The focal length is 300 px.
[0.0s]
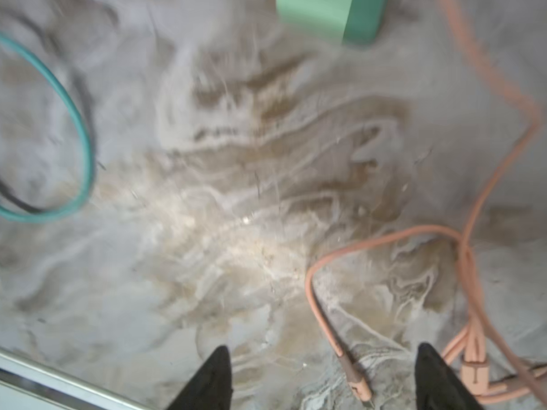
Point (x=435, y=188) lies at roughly 15.4 centimeters from the camera.
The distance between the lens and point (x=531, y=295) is 15.9 centimeters.
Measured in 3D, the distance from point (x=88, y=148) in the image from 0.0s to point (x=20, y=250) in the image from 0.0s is 6.9 centimeters.
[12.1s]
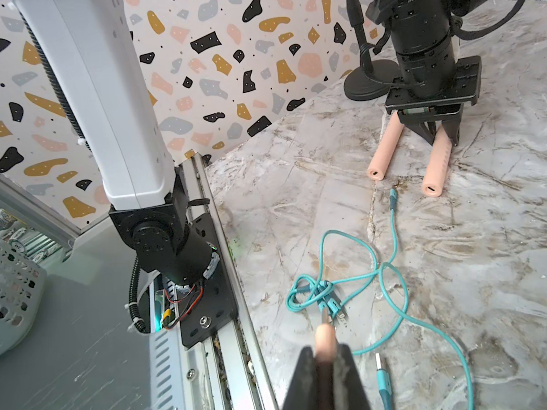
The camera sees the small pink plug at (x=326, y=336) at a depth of 9.3 centimeters.
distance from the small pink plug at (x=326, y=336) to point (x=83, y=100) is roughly 26.5 centimeters
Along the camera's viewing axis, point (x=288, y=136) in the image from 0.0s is 15.9 centimeters out.
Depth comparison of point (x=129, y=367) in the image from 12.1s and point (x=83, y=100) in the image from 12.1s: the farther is point (x=129, y=367) in the image from 12.1s.
